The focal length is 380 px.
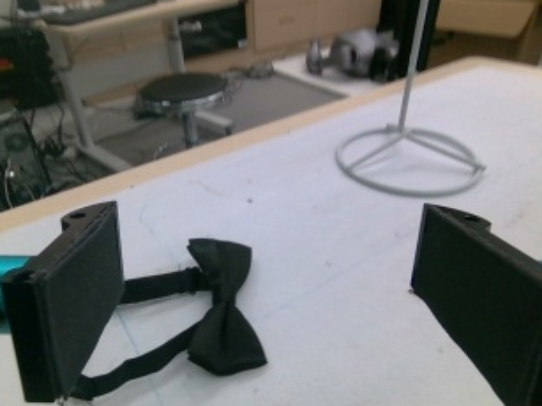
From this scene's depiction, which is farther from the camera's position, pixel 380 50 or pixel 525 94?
pixel 380 50

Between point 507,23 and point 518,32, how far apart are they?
5.8cm

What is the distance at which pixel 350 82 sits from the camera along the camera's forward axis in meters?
2.554

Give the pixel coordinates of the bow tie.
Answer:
(225, 306)

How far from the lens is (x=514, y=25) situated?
1743mm

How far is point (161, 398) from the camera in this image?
20.1 centimetres

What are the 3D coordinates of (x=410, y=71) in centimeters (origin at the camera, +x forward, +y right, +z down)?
(36.5, 12.6, -12.0)

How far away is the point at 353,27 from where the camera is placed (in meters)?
3.254

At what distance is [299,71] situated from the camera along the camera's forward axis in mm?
2747

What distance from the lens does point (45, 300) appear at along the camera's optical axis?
6.1 cm

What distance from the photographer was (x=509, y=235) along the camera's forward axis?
313 mm

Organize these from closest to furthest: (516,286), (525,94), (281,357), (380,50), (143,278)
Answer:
(516,286) → (281,357) → (143,278) → (525,94) → (380,50)

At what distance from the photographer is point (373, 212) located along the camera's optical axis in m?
0.338

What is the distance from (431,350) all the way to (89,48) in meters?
1.888

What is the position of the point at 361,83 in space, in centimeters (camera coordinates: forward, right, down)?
(252.2, 56.5, -76.1)

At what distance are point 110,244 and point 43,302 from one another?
0.088 feet

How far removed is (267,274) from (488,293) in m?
0.206

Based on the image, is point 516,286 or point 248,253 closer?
point 516,286
